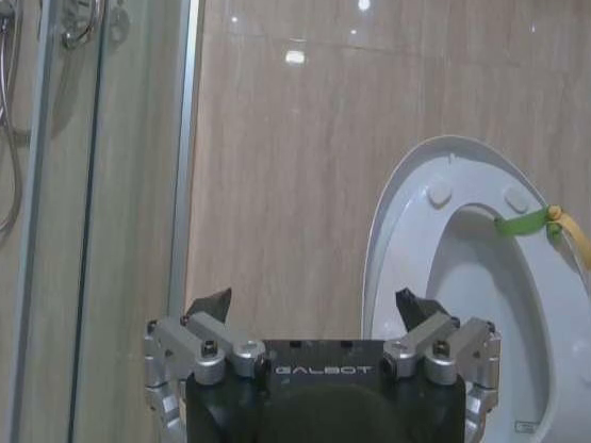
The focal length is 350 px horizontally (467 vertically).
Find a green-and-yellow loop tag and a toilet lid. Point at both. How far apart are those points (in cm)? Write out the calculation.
Green-and-yellow loop tag: at (550, 218), depth ~ 55.3 cm
Toilet lid: at (526, 277), depth ~ 56.4 cm
Difference across the image ~ 8.0 cm
Depth difference = 56.4 - 55.3 = 1.1 cm
Total distance = sqrt(difference across the image**2 + depth difference**2) = sqrt(8.0**2 + 1.1**2) = 8.1 cm
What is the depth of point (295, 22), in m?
0.91
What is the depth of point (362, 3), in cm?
91.4
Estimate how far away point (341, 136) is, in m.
0.90
